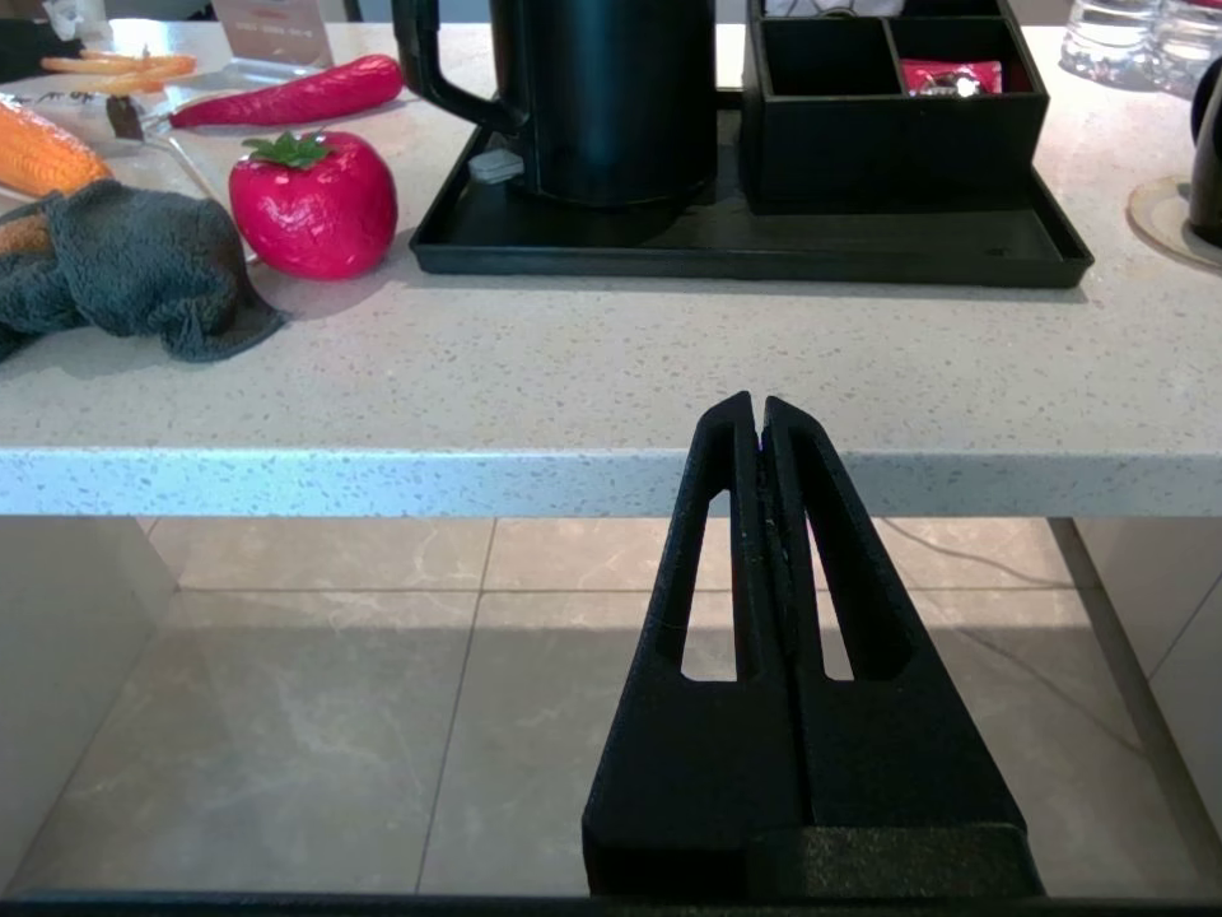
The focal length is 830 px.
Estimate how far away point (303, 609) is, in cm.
143.2
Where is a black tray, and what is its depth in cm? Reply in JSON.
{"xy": [999, 240], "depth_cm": 48.2}
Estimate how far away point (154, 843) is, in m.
1.160
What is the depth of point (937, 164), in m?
0.501
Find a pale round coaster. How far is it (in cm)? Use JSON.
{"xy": [1158, 201], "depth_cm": 51.3}
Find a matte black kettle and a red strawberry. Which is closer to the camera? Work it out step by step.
Matte black kettle: pixel (603, 61), depth: about 45.4 cm
Red strawberry: pixel (309, 186), depth: about 39.4 cm
Compare the depths: 39.4 < 45.4
Answer: red strawberry
